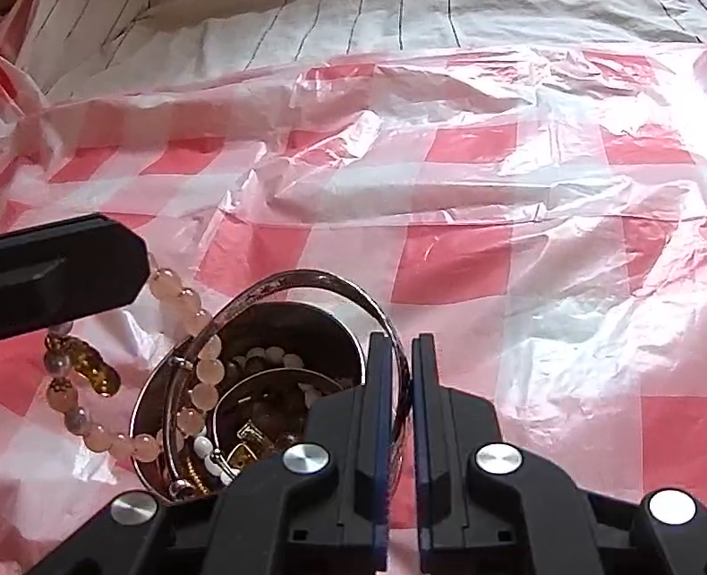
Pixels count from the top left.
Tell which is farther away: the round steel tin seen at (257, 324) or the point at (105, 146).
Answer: the point at (105, 146)
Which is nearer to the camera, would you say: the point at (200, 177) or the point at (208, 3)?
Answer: the point at (200, 177)
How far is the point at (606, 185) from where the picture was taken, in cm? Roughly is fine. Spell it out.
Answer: twenty-eight centimetres
